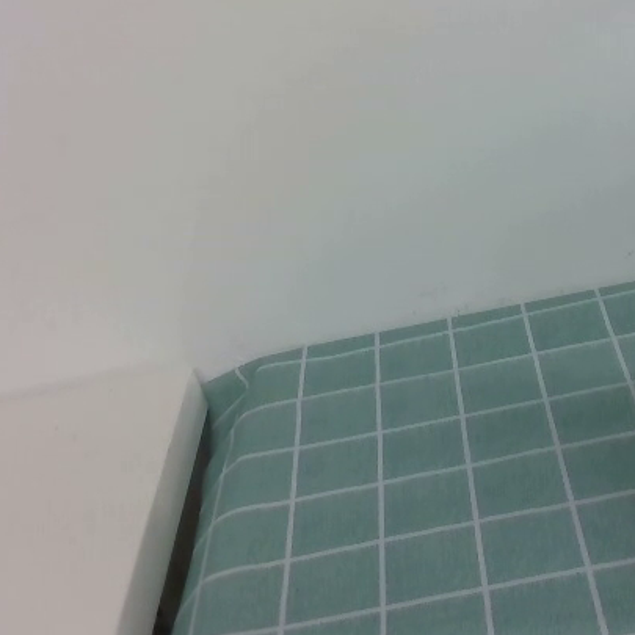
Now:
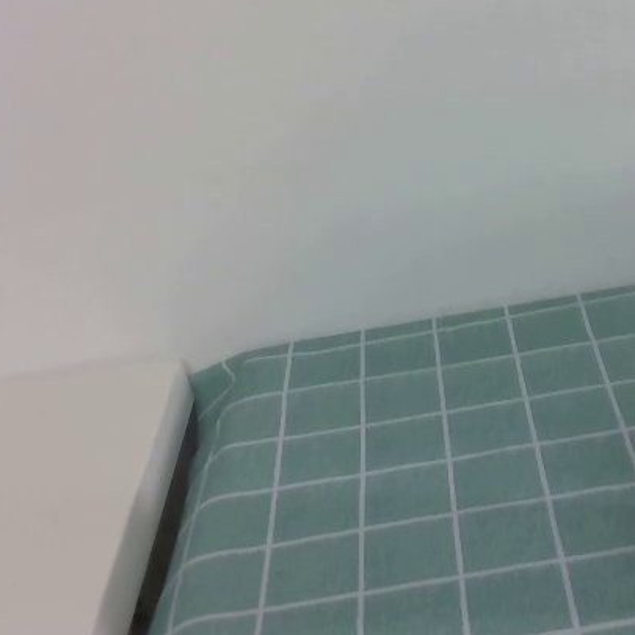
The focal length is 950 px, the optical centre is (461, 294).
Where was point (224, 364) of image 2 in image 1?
[238, 371]
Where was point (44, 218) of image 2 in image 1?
[49, 230]
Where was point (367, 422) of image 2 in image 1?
[384, 428]
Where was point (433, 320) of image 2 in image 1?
[448, 320]
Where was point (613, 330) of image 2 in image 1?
[634, 325]
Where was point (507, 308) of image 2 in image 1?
[523, 305]
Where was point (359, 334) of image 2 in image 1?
[374, 337]
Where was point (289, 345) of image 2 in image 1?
[302, 350]
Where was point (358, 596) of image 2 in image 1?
[380, 611]
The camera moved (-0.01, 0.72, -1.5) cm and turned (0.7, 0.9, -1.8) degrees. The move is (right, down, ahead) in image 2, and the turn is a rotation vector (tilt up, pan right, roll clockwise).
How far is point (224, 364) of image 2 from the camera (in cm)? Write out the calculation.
In image 1: (238, 371)
Lens distortion: small
Corrected for the turn = (238, 371) rotated by (-0.7, -0.9, 1.8) degrees = (219, 376)
Parallax in y = 376 − 364 = 12 px
Pixels from centre = 376 − 294 = 82 px
Depth = (focal length × move down − pixels from centre × move ahead) / parallax = (950 × 0.72 − 82 × (-1.5)) / 12 = (684 − (-123)) / 12 = 807 / 12 = 67.2 cm
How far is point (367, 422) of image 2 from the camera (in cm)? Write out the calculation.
In image 1: (384, 428)
Lens distortion: small
Corrected for the turn = (384, 428) rotated by (-0.7, -0.9, 1.8) degrees = (364, 437)
Parallax in y = 437 − 422 = 15 px
Pixels from centre = 437 − 294 = 143 px
Depth = (focal length × move down − pixels from centre × move ahead) / parallax = (950 × 0.72 − 143 × (-1.5)) / 15 = (684 − (-214.5)) / 15 = 898.5 / 15 = 59.9 cm
